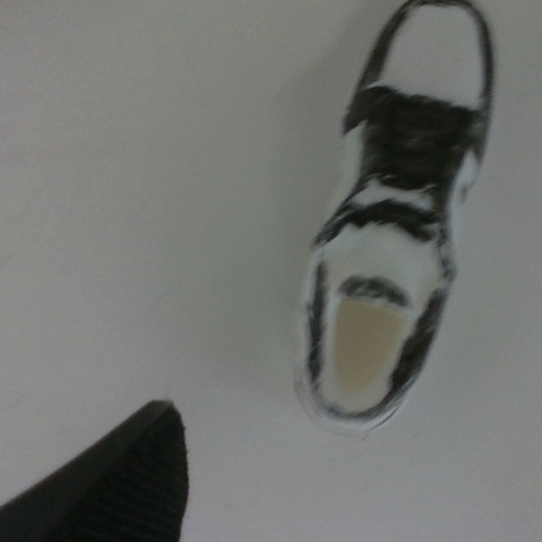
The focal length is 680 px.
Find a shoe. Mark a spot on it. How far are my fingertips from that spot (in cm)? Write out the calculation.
Where the fingertips would meet: pixel (385, 457), depth ~ 11.9 cm
Shoe: pixel (419, 110), depth ~ 22.9 cm
Ahead = object depth - fingertip depth = 22.9 - 11.9 = 11.0 cm
Right of the fingertips ~ 1.8 cm
Down from the fingertips ~ -8.7 cm
Total distance = sqrt(ahead**2 + right**2 + down**2) = sqrt(11.0**2 + 1.8**2 + (-8.7)**2) = 14.1 cm
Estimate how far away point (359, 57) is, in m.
0.28
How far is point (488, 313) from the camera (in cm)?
26.8
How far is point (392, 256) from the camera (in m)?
0.21
